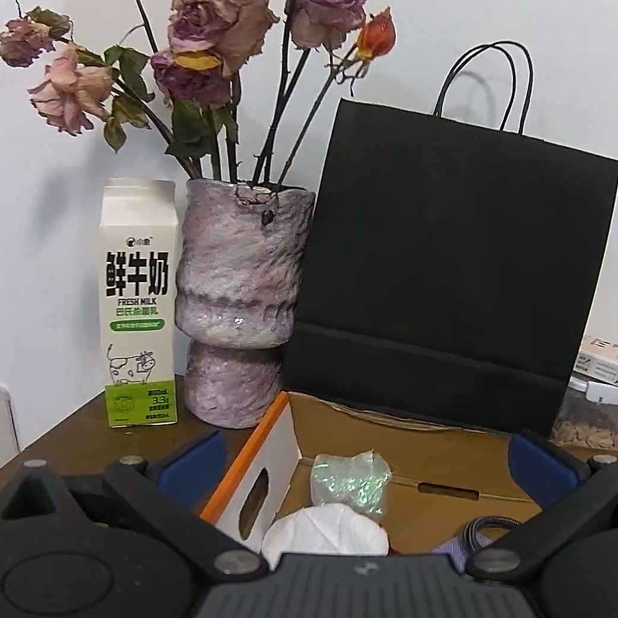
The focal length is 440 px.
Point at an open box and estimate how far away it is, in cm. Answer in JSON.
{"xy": [276, 445], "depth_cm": 33.5}
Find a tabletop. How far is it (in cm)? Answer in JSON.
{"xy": [74, 445], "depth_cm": 33.5}
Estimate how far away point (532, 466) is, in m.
0.12
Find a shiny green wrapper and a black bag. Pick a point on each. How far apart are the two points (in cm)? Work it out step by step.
Shiny green wrapper: at (353, 478), depth ~ 30.5 cm
Black bag: at (454, 262), depth ~ 36.5 cm
Difference across the image ~ 18.3 cm
Depth difference = 36.5 - 30.5 = 6.0 cm
Straight-line distance = sqrt(difference across the image**2 + depth difference**2) = sqrt(18.3**2 + 6.0**2) = 19.3 cm
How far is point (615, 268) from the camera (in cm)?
45.5
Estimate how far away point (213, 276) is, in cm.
37.0
